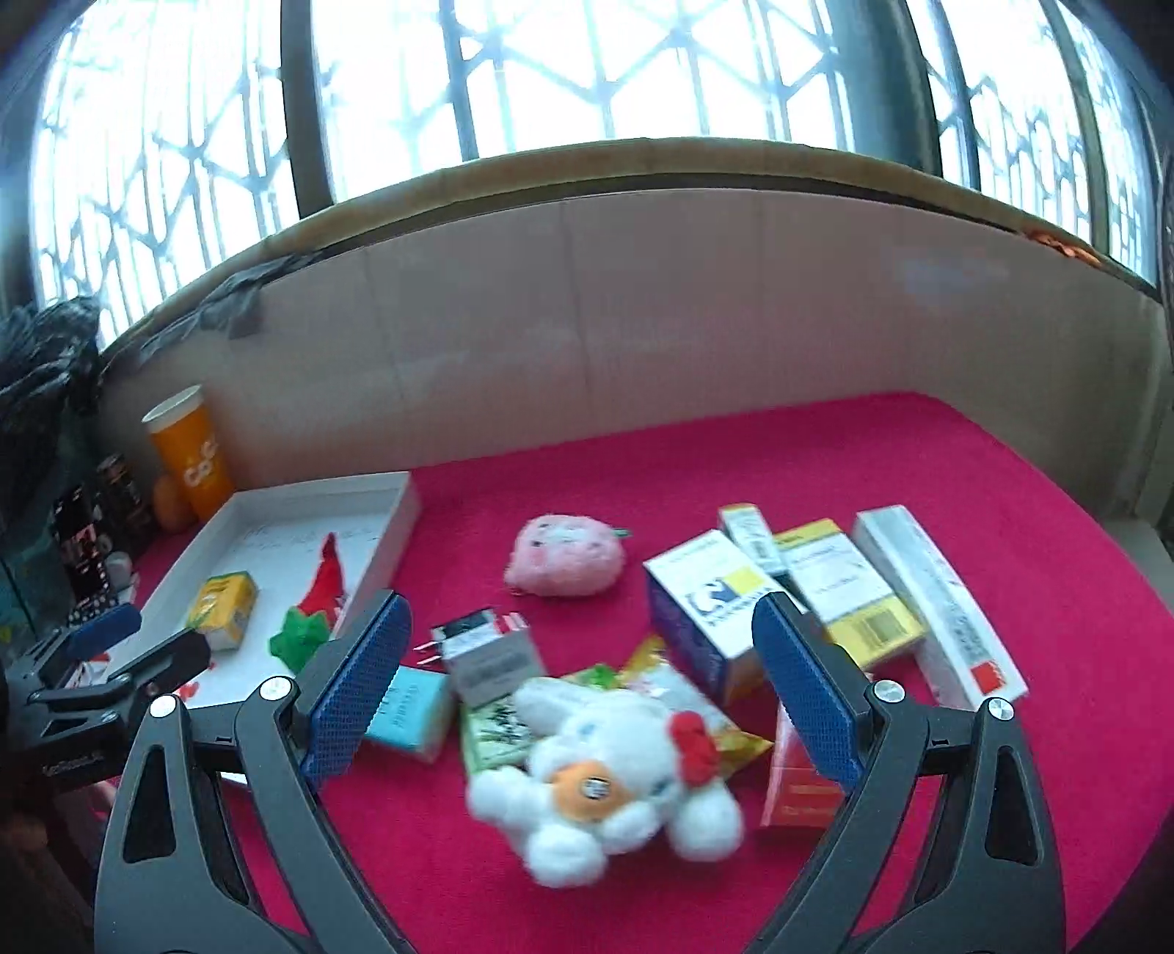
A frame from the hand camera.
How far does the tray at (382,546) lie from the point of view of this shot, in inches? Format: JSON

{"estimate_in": 12.5}

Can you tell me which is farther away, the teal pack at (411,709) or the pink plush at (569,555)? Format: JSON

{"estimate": "pink plush"}

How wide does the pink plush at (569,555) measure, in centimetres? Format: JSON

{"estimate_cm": 7.4}

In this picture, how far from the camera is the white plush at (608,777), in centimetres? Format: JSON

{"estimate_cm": 13.9}

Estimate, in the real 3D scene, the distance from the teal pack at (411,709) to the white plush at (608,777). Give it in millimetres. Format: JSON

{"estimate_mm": 119}

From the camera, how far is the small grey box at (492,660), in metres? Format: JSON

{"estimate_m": 0.221}

